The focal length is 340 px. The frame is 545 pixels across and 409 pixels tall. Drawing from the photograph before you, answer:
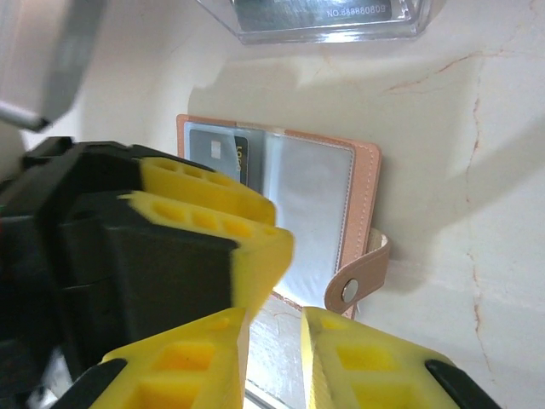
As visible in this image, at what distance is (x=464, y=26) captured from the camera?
12.9 cm

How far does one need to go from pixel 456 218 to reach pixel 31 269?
15.6 cm

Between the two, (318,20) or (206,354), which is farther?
(318,20)

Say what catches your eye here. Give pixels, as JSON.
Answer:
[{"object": "snap strap", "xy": [358, 285]}]

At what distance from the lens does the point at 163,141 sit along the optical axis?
10.69 inches

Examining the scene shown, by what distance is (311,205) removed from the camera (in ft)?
0.590

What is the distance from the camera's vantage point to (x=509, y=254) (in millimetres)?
135

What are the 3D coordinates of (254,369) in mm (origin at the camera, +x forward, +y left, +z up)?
(256, 13, -126)

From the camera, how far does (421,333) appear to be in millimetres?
165

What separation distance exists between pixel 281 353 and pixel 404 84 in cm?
18.6

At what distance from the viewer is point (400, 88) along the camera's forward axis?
14.9 cm

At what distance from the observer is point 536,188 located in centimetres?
12.5

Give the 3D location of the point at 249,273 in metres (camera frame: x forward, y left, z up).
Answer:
(0.104, 0.006, -0.022)

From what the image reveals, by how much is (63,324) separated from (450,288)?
0.154 m

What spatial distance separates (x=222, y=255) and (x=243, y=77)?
0.142 m

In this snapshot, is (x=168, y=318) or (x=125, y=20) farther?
(x=125, y=20)

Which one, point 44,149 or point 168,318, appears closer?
point 168,318

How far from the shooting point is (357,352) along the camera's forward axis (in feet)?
0.232
